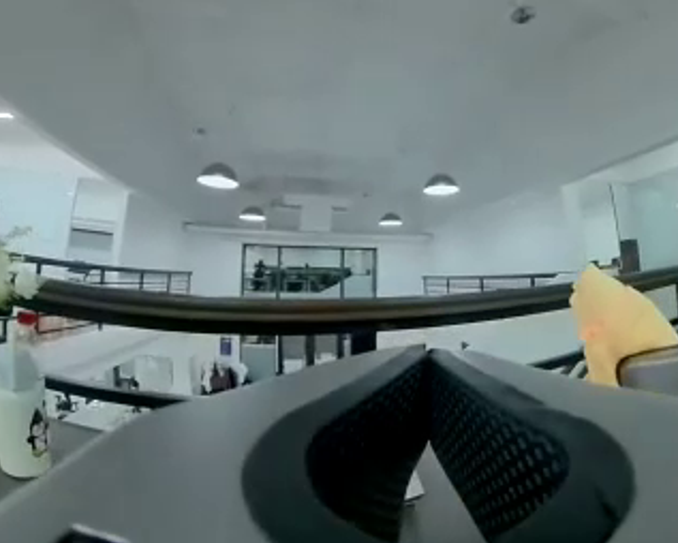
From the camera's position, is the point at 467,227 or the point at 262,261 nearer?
the point at 467,227

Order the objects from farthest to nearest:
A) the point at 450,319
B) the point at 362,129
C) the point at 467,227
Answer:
the point at 467,227 > the point at 362,129 > the point at 450,319

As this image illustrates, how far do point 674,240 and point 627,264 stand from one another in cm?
183.6

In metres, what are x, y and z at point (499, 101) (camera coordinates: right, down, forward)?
(2.112, -2.271, 3.540)

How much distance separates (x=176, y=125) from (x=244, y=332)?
4.769m

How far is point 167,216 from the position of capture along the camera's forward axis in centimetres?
599.4

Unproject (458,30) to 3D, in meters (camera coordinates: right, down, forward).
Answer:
(1.106, -2.414, 2.477)

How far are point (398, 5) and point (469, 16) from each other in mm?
720

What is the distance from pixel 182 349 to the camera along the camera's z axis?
23.015ft

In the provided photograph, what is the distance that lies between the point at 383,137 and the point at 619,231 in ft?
13.280

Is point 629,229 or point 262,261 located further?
point 262,261

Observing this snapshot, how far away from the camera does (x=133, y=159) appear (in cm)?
439.6

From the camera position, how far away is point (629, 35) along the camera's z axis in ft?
5.557

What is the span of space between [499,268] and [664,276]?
14.293 feet

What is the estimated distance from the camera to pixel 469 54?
9.153ft

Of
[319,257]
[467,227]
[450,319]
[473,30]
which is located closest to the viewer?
[450,319]

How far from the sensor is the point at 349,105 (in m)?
4.071

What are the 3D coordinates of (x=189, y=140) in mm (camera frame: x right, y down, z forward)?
(-2386, -1875, 4696)

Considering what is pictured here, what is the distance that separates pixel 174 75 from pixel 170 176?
1.984 m

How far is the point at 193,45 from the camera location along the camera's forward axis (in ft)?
9.912

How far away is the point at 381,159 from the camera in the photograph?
5.534m

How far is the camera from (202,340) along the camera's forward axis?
716.1 cm

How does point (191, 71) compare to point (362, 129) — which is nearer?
point (191, 71)
